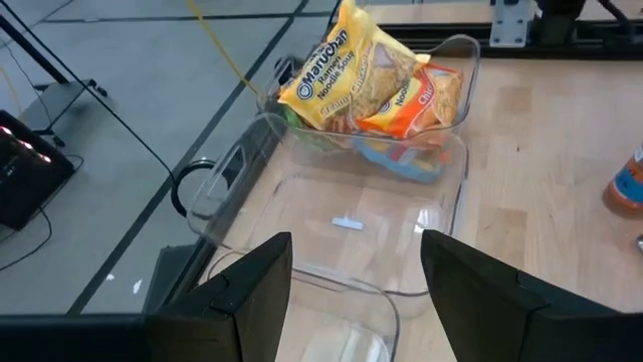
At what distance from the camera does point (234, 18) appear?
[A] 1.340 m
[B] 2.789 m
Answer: B
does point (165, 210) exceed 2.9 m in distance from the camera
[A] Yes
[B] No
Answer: B
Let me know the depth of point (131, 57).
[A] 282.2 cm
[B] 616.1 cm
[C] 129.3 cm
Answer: A
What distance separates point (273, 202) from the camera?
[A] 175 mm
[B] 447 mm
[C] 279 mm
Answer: B
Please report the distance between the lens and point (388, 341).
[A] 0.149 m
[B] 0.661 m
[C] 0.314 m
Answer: C
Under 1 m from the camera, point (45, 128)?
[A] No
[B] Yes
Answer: A
